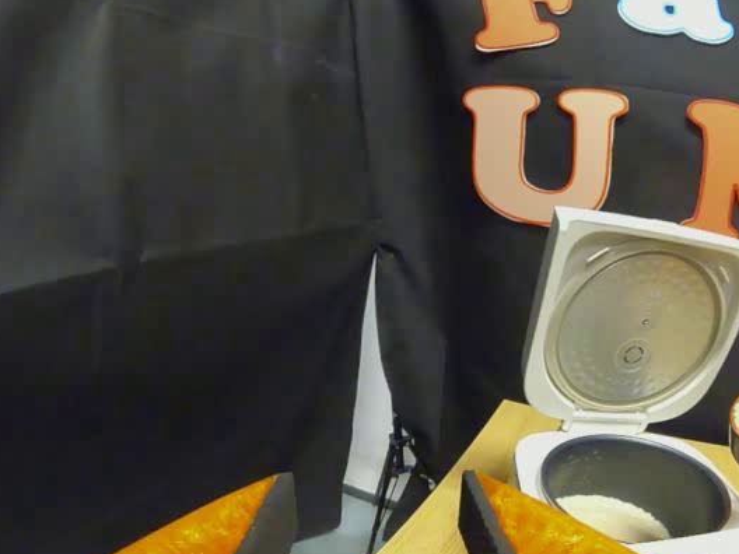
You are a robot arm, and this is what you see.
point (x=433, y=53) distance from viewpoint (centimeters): 93
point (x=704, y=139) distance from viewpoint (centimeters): 59
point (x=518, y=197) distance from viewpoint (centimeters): 86
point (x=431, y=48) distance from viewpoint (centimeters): 93
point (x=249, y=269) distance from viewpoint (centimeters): 69
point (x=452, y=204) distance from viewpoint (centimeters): 99
